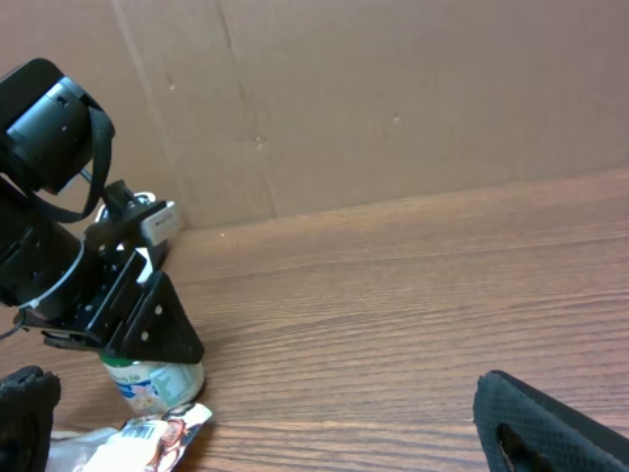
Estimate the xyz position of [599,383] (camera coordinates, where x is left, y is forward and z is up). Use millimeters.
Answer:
(-186, 296, -97)

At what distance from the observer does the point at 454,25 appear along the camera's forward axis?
51.1 cm

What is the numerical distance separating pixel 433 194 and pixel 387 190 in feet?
0.205

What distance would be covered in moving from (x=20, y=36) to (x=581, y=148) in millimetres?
780

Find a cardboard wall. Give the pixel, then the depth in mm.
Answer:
[450, 91], 547 mm

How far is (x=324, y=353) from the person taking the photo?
369mm

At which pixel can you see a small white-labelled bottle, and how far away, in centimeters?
(159, 378), 30.4 centimeters

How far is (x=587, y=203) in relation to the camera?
503 millimetres

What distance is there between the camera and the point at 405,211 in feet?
1.905

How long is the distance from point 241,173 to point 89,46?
27.7 centimetres

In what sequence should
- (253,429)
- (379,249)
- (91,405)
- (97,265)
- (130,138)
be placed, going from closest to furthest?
(97,265), (253,429), (91,405), (379,249), (130,138)

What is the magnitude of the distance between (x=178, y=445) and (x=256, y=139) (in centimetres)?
43.1

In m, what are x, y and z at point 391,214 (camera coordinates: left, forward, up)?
(-0.101, 0.582, 0.029)

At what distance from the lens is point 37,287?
0.249 m

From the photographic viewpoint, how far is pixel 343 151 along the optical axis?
60.0 cm

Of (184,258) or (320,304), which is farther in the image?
(184,258)

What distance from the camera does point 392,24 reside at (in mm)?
517

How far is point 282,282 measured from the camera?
0.485 metres

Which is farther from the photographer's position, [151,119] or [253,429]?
[151,119]
